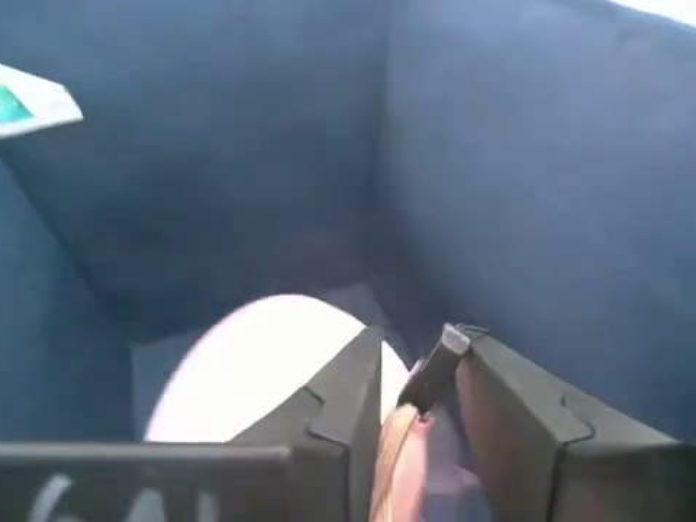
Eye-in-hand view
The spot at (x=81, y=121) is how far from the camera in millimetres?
269mm
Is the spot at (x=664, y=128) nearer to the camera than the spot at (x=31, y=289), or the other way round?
the spot at (x=664, y=128)
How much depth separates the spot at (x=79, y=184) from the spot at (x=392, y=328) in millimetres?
93mm
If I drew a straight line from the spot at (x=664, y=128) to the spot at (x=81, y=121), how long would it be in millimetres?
284mm
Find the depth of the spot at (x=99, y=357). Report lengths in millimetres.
309mm
